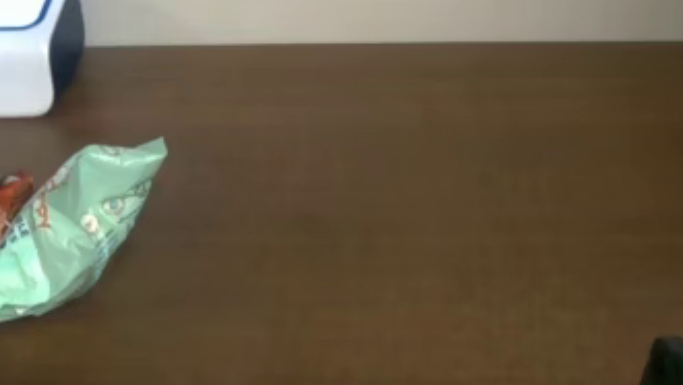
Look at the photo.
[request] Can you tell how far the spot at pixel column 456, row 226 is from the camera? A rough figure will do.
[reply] Roughly 40 cm from the viewpoint.
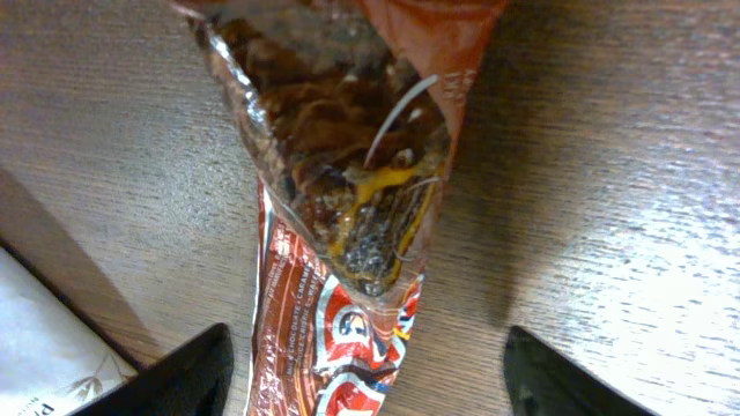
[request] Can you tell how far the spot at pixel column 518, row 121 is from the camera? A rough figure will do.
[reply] Roughly 8 cm from the viewpoint.
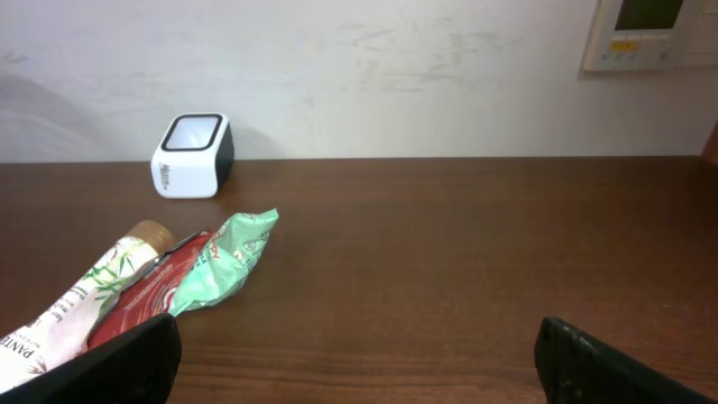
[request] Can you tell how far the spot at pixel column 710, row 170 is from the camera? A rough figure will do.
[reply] Roughly 57 cm from the viewpoint.
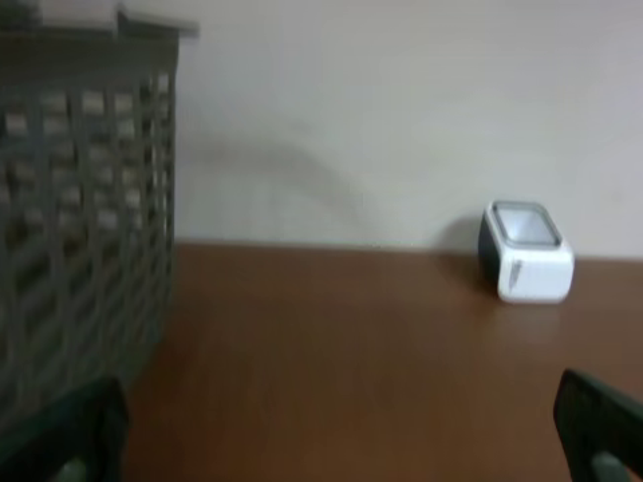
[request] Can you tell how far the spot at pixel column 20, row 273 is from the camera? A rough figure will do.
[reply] Roughly 20 cm from the viewpoint.
